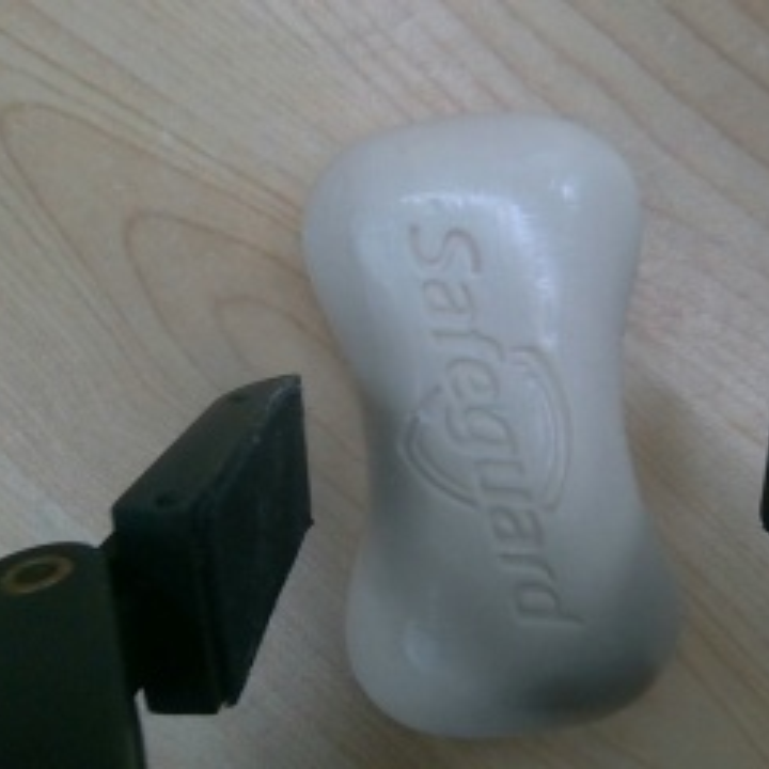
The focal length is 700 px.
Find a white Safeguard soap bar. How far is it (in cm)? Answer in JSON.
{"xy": [472, 216], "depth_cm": 9.3}
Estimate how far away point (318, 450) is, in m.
0.125
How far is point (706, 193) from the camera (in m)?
0.125
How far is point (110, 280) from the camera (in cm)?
12.4
